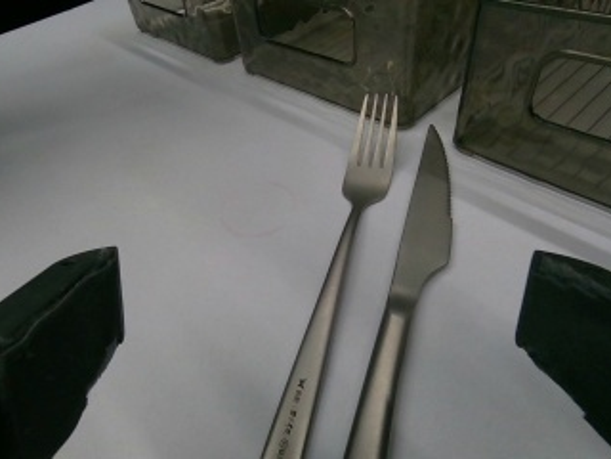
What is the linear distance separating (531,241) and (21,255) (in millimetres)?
246

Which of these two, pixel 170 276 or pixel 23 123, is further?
pixel 23 123

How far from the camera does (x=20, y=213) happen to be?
232 mm

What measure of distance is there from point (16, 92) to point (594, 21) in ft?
1.335

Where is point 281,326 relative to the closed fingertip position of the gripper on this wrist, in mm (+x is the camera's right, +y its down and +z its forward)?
(-11, 32, 53)

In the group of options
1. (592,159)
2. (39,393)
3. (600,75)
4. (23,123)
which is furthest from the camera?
(23,123)

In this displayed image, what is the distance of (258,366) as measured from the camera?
0.154 meters

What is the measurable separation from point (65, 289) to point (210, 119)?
227 mm

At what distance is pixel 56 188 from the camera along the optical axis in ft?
0.803

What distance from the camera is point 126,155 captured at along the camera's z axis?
0.259 m

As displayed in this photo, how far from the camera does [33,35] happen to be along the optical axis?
1.454ft

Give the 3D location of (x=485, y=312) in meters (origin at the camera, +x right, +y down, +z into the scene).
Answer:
(0.067, 0.031, 0.161)

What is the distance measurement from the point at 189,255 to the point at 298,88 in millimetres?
150

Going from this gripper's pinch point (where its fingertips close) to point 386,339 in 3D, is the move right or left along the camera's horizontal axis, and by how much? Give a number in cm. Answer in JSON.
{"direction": "right", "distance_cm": 2.9}

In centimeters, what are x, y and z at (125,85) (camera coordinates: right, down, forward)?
(-14.8, -11.8, 32.9)

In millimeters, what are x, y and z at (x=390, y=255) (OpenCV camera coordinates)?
(37, 11, 185)

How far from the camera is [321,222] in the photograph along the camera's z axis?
0.661ft

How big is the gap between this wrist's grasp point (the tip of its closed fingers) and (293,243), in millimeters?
82

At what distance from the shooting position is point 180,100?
300 millimetres

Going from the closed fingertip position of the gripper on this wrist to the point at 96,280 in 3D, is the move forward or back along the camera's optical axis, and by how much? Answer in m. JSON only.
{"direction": "back", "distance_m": 0.038}

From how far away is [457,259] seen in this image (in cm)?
17.9

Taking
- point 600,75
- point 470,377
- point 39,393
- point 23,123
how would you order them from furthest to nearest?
point 23,123 > point 600,75 > point 470,377 > point 39,393

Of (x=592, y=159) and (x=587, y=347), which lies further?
(x=592, y=159)

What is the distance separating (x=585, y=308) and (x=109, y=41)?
1.501 feet

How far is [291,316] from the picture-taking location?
168 millimetres

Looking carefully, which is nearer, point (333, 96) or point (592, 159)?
point (592, 159)

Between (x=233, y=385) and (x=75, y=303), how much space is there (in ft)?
0.307
